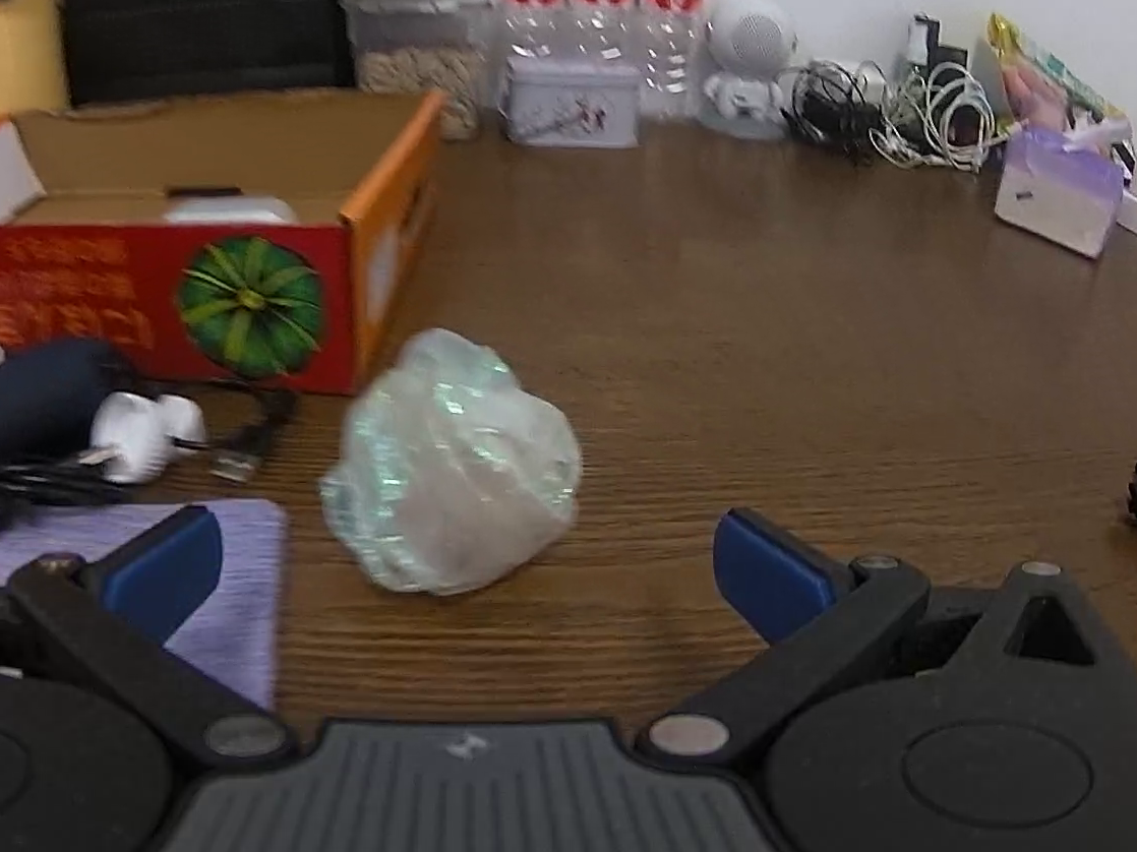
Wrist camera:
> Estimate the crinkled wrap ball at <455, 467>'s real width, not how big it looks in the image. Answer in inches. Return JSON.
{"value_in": 2.5}
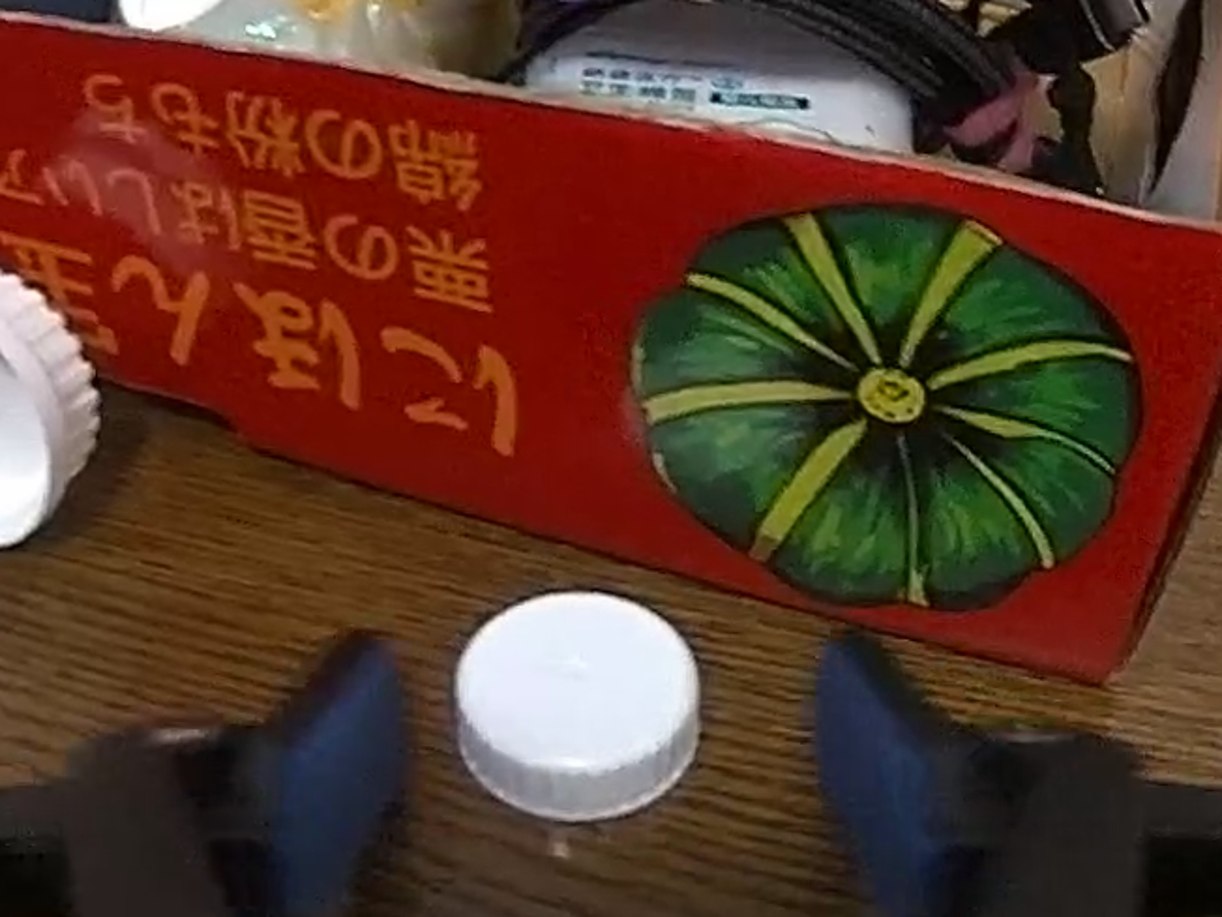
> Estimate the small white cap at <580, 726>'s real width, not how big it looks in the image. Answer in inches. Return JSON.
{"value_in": 1.2}
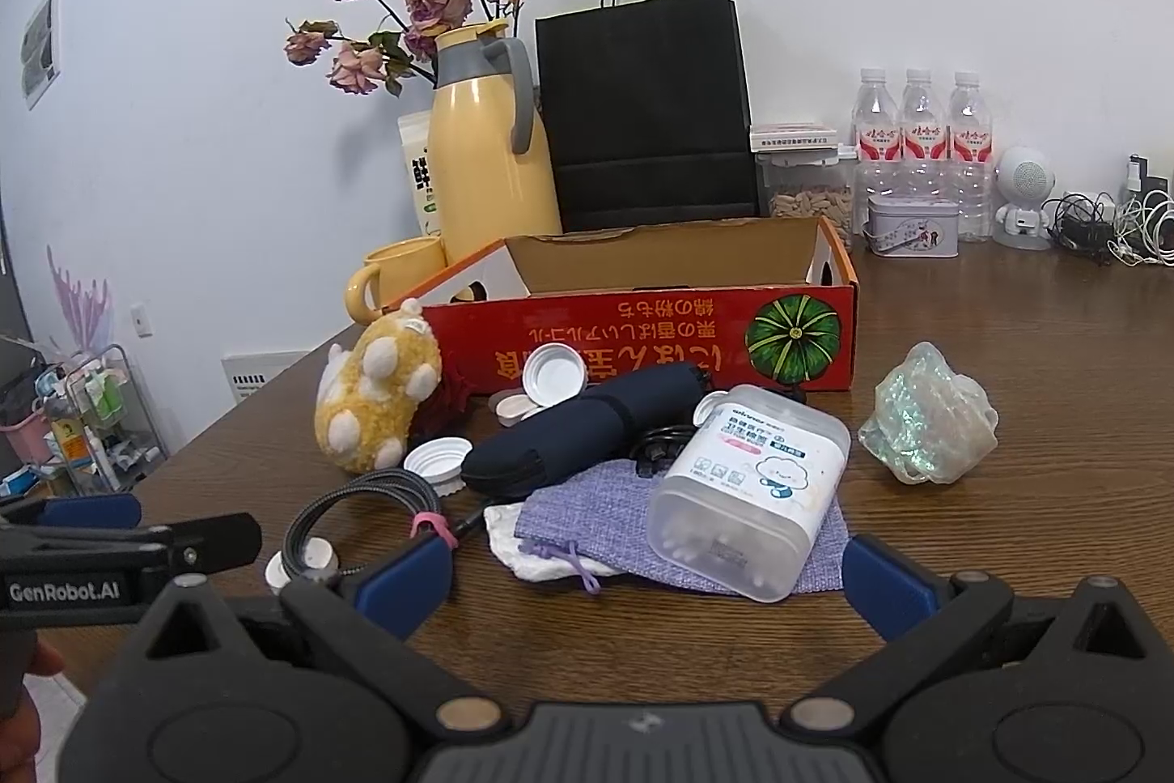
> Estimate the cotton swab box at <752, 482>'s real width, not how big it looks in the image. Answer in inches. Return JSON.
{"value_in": 2.4}
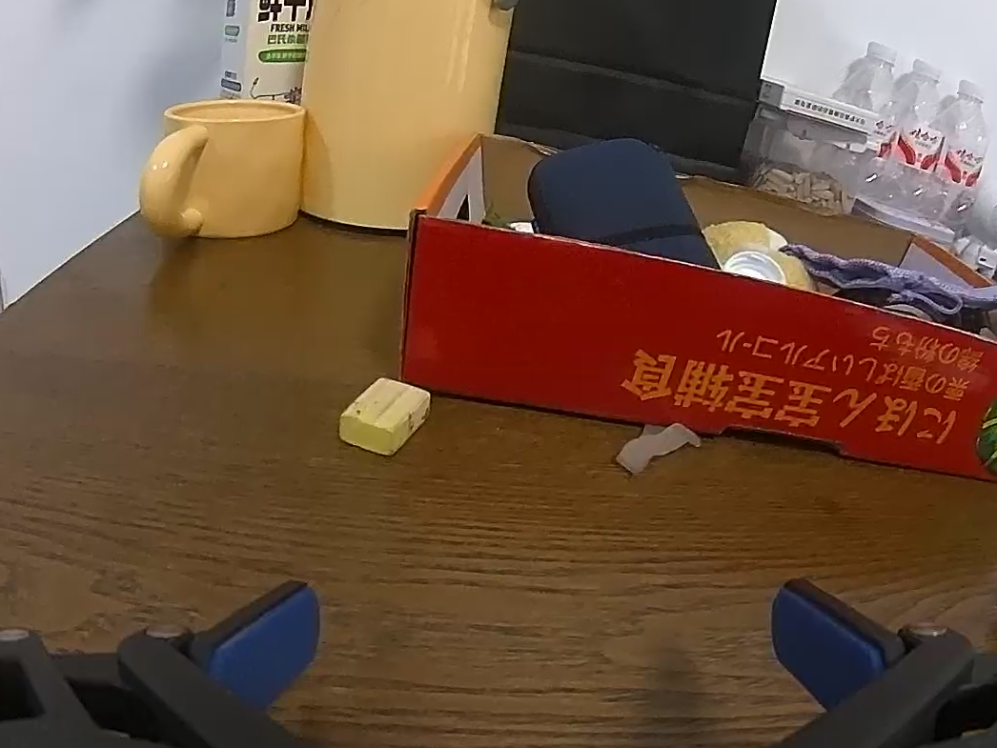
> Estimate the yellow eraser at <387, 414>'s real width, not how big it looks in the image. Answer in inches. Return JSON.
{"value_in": 1.0}
